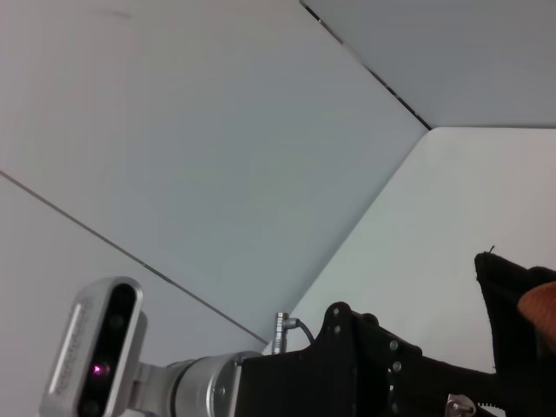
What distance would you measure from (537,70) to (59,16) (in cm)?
51.9

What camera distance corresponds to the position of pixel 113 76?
642 mm

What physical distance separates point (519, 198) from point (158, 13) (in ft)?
1.527

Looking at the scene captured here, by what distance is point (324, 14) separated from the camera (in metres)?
0.691

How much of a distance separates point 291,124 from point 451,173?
0.221 metres

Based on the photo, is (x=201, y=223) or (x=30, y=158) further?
(x=201, y=223)

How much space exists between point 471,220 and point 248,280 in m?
0.318

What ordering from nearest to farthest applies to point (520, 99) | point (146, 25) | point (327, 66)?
1. point (520, 99)
2. point (146, 25)
3. point (327, 66)

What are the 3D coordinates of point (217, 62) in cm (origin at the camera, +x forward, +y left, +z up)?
(67.8, 8.5, 19.0)

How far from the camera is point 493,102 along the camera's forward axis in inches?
23.88

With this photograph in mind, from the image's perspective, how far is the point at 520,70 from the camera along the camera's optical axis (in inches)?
20.57

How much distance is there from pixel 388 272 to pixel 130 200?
0.336 m

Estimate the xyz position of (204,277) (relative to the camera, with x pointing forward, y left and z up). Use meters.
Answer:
(0.723, 0.109, -0.093)

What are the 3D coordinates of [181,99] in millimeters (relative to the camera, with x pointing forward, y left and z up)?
(672, 131, 141)

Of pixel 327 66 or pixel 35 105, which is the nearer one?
pixel 35 105

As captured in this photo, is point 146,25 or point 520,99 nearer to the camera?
point 520,99

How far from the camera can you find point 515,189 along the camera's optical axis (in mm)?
551

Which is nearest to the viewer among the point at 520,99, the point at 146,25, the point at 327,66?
the point at 520,99

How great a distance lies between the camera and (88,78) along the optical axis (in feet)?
2.077

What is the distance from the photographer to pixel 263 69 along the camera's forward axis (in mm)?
699

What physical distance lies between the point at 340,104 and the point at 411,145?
0.130 metres

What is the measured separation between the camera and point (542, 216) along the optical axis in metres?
0.500

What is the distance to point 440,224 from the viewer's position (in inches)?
24.09
